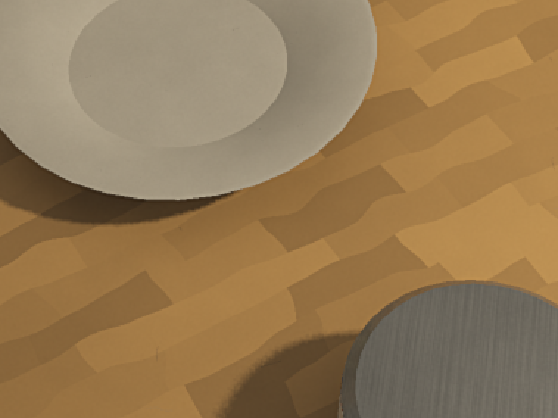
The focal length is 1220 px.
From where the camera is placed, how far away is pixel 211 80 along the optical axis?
481 mm

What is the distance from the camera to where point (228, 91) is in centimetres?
47.8

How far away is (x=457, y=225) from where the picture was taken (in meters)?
0.446

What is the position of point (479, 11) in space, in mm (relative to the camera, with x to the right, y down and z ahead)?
(81, -81, 510)

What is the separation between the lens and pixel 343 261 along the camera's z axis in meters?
0.437

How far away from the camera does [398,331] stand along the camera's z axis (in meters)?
0.379

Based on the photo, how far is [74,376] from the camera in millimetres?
407

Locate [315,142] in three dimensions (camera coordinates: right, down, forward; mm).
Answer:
(13, -24, 447)

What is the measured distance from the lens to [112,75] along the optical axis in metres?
0.482

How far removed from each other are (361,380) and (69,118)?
0.166 metres

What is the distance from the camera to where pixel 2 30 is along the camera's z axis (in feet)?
1.578
